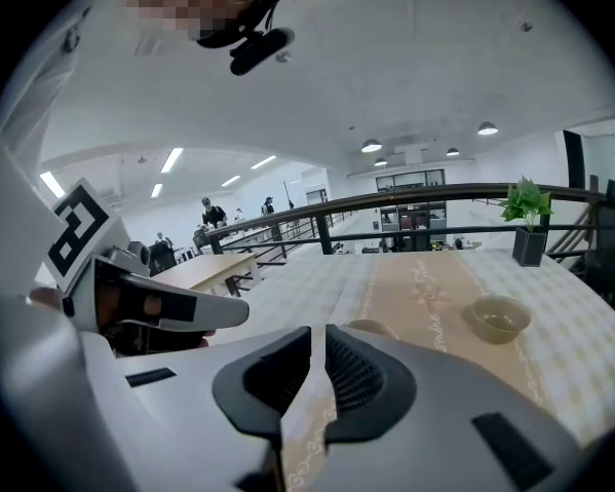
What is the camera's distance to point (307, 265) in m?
0.685

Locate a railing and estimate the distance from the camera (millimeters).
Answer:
[434,196], 586 millimeters

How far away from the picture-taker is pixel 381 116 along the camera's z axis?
2.863m

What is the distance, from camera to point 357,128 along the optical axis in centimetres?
334.1

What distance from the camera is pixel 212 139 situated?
5.606 ft

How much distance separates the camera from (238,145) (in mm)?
2064

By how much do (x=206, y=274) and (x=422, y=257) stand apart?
3.835 feet

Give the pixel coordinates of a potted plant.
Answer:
(528,222)

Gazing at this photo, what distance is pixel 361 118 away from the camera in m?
2.938

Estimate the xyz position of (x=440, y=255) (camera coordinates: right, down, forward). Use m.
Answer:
(0.509, 0.034, 0.476)

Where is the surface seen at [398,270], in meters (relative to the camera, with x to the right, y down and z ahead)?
(0.302, 0.081, 0.462)

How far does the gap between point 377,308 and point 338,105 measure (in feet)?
12.046

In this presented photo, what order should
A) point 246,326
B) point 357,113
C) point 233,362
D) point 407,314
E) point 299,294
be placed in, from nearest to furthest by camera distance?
1. point 233,362
2. point 407,314
3. point 246,326
4. point 299,294
5. point 357,113

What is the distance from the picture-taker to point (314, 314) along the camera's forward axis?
1.196 ft

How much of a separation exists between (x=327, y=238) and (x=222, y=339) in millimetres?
768

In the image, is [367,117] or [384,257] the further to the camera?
[367,117]

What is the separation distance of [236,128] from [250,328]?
2.622 m

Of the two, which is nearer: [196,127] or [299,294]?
[299,294]

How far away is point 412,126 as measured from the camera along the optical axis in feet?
10.335
